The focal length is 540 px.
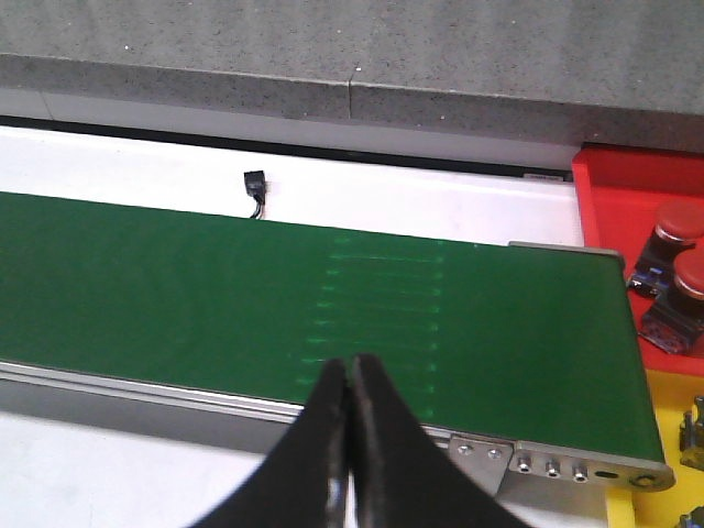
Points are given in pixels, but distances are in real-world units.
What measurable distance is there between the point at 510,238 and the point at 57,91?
50.3cm

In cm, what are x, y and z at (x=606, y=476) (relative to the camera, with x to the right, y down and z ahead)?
(13.5, 11.8, 28.5)

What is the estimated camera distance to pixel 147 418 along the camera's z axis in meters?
0.350

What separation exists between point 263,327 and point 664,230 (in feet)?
0.962

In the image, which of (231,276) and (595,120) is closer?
(231,276)

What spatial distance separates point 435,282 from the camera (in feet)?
1.205

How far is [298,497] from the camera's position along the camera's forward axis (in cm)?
6.7

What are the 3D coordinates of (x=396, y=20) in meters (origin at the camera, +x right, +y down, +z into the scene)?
(0.052, -0.252, 0.596)

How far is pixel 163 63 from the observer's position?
21.28 inches

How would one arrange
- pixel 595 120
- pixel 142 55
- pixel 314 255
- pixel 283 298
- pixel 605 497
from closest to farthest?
pixel 605 497 < pixel 283 298 < pixel 314 255 < pixel 595 120 < pixel 142 55

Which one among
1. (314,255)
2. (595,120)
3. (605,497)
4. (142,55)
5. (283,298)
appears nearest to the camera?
(605,497)

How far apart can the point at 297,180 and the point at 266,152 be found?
6.4 cm

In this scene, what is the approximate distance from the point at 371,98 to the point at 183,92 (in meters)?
0.195

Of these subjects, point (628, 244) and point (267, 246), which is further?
point (628, 244)

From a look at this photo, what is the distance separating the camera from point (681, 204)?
402mm

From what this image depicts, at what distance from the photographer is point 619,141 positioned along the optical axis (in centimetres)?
49.2

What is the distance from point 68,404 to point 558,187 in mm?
461

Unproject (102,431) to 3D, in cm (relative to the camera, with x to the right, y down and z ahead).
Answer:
(-16.8, 12.3, 37.4)

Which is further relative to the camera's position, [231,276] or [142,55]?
[142,55]

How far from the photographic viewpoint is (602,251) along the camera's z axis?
1.250 feet

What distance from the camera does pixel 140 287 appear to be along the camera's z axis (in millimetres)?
371

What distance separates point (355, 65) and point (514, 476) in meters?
0.385

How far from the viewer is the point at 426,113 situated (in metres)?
0.510
